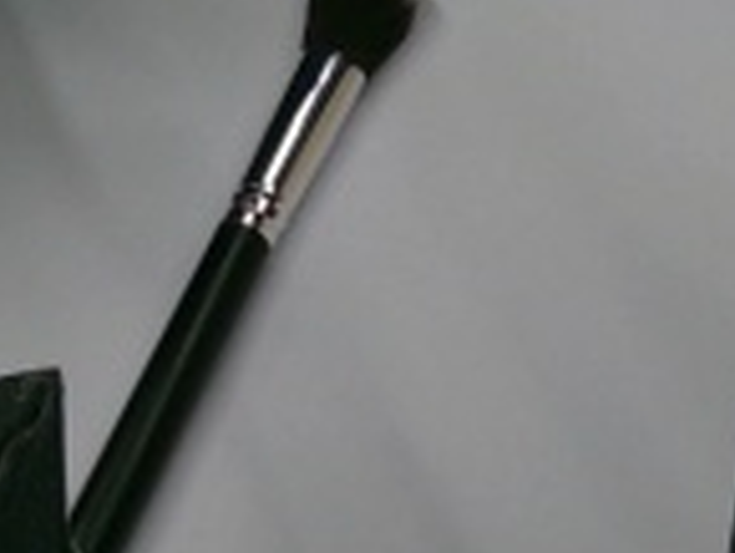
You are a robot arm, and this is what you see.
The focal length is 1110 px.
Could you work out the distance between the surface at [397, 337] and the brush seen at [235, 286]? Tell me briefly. My estimate is 3.3 cm.
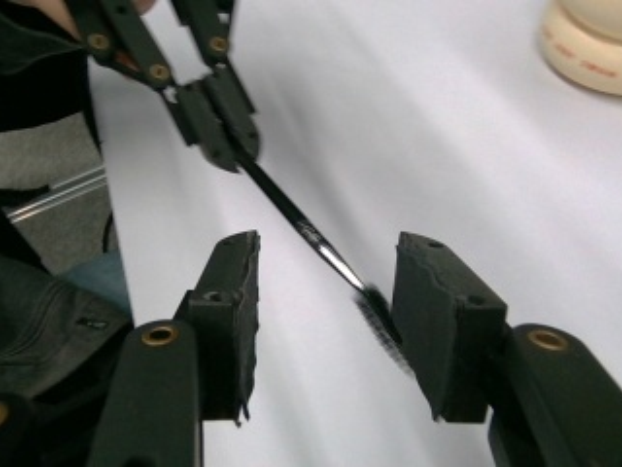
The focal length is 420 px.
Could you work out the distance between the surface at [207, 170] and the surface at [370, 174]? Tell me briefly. My estimate is 10.7 cm.
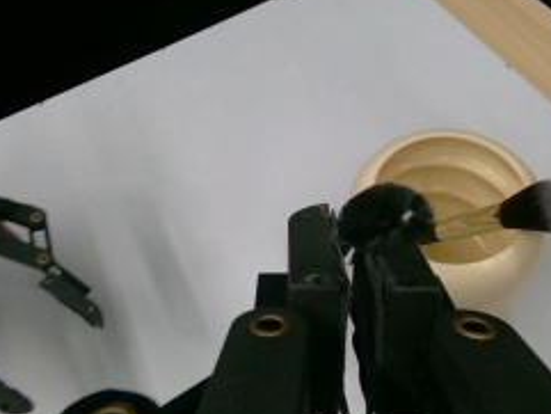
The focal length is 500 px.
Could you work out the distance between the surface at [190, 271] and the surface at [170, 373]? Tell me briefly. My estimate is 7.4 cm.
